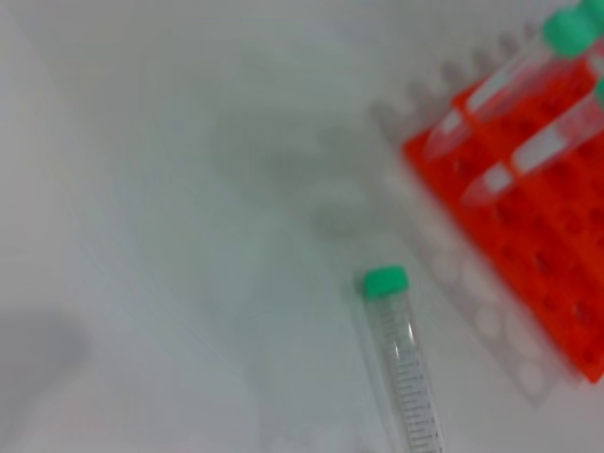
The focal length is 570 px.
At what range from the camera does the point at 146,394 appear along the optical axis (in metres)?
0.220

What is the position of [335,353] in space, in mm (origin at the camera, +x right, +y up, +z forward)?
(18, -56, 260)

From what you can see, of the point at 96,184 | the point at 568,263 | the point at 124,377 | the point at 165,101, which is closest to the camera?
the point at 124,377

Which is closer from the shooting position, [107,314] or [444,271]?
[107,314]

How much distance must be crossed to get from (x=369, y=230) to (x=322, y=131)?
61 millimetres

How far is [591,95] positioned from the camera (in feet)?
0.803

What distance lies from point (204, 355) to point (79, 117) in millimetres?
119

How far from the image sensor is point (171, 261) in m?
0.247

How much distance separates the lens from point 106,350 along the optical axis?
22.1cm

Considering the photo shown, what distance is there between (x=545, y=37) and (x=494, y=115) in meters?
0.048

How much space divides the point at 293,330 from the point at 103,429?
0.087 meters

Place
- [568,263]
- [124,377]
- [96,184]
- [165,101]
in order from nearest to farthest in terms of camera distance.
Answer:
[124,377]
[96,184]
[165,101]
[568,263]

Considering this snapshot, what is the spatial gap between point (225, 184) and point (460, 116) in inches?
4.85

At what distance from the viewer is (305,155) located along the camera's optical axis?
0.301 metres

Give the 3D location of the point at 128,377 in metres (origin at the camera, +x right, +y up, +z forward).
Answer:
(-0.064, -0.056, 0.221)

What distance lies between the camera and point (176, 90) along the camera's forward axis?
0.285m

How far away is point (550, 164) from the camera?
27.6 centimetres

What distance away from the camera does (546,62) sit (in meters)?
0.255

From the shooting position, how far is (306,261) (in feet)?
0.899

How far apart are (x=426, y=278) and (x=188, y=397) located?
5.42 inches

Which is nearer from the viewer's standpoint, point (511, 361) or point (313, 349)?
point (313, 349)

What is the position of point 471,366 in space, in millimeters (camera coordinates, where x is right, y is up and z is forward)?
(87, -68, 287)

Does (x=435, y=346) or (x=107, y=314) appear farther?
(x=435, y=346)
